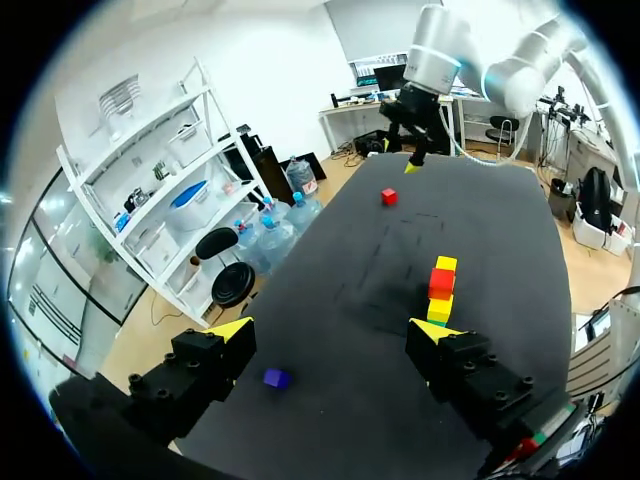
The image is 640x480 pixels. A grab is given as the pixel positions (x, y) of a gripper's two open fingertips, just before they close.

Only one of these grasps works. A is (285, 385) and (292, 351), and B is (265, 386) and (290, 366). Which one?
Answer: B

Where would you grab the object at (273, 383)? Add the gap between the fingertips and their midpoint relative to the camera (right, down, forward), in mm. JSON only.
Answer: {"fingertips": [[273, 396], [282, 362]], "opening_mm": 66, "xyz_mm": [-90, 234, 304]}

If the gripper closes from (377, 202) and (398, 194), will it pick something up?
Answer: Yes

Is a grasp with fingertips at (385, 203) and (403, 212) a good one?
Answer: No

